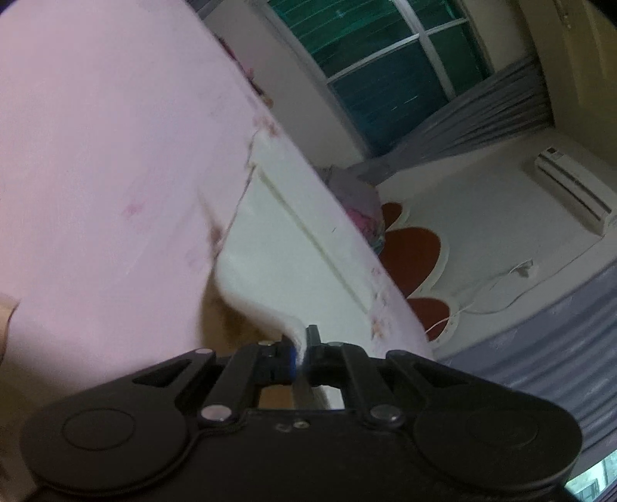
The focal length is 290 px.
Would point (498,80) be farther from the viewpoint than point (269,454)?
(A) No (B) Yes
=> (B)
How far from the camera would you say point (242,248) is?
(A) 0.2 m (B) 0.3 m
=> (B)
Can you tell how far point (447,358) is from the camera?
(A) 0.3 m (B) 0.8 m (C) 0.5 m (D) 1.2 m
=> (D)
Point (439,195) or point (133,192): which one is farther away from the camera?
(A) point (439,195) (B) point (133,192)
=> (A)
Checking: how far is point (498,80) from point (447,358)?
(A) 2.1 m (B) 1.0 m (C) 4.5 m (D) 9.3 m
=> (A)
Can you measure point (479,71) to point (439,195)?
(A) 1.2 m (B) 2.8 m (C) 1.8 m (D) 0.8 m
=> (A)
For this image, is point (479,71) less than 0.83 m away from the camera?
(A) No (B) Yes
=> (A)
